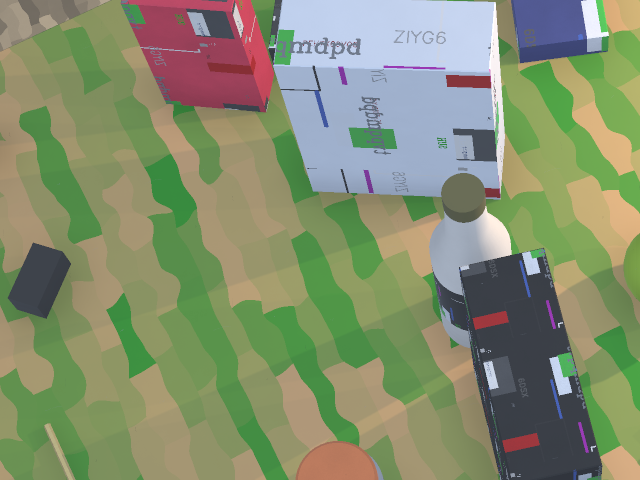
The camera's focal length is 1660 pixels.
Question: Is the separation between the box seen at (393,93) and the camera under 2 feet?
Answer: Nope.

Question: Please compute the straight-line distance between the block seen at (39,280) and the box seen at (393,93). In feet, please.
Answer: 1.2 feet.

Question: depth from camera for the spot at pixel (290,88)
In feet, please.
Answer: 4.1 feet.

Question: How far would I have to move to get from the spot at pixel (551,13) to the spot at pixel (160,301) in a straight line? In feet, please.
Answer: 1.4 feet.

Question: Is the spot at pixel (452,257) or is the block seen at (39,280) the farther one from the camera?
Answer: The block seen at (39,280).

